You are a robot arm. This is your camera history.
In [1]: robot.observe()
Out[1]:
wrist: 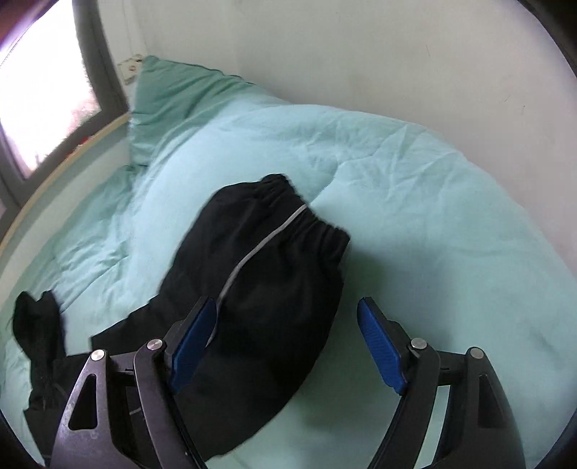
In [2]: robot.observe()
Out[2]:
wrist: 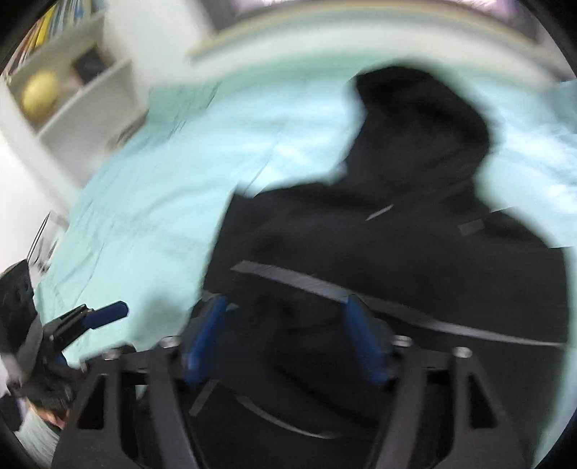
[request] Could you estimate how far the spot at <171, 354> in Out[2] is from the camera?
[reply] 6.9 cm
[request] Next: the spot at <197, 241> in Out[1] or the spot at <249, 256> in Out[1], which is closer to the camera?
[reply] the spot at <249, 256> in Out[1]
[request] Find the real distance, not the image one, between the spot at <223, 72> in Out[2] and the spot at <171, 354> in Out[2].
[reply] 94.4 cm
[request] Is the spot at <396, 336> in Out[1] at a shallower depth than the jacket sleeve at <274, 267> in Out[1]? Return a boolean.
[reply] true
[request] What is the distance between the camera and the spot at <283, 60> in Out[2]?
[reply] 58.6 cm
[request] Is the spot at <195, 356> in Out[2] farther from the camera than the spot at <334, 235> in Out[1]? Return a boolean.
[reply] false
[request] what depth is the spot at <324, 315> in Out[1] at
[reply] 12.2 cm
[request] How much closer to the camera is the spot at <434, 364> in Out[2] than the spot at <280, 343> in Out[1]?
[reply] 5.2 cm
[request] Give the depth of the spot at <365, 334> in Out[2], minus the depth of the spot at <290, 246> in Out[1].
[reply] -5.3 cm
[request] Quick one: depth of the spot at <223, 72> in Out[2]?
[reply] 66.0 cm
